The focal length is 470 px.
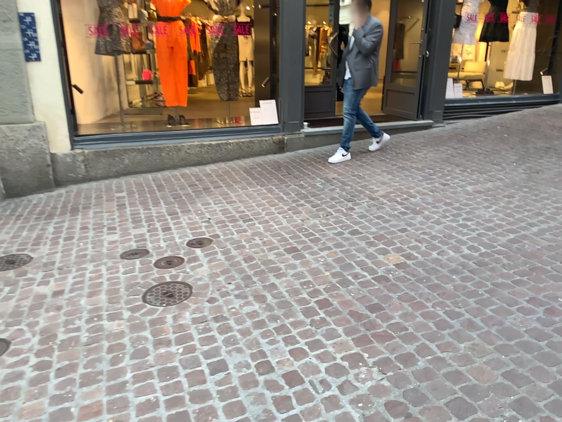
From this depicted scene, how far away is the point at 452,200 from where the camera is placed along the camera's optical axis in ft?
12.9

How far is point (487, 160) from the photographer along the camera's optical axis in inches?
194

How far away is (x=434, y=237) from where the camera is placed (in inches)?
129

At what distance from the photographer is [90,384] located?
2037mm

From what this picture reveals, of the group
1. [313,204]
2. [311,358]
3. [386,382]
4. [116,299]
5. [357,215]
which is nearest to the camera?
[386,382]

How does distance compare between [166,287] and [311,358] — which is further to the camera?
[166,287]

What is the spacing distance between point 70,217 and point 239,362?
105 inches

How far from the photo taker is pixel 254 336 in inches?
91.0

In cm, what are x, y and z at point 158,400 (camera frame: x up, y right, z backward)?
(-78, -49, -192)

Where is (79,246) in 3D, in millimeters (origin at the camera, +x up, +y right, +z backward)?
(-264, -1494, -3523)

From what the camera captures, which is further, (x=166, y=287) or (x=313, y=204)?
(x=313, y=204)

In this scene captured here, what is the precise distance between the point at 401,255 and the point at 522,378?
1222 mm

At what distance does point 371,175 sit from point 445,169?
0.77 meters

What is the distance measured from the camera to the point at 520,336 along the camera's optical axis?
2.17 m

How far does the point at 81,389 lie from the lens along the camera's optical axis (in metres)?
2.01

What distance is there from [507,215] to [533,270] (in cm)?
89

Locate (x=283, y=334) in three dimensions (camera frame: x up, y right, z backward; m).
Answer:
(-0.61, 0.03, -2.31)

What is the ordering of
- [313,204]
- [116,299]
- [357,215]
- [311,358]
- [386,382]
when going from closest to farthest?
[386,382], [311,358], [116,299], [357,215], [313,204]

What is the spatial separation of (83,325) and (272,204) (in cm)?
205

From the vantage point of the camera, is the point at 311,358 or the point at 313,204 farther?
the point at 313,204

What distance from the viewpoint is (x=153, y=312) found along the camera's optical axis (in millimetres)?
2578

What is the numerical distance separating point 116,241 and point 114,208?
80 centimetres

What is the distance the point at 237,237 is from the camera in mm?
3518
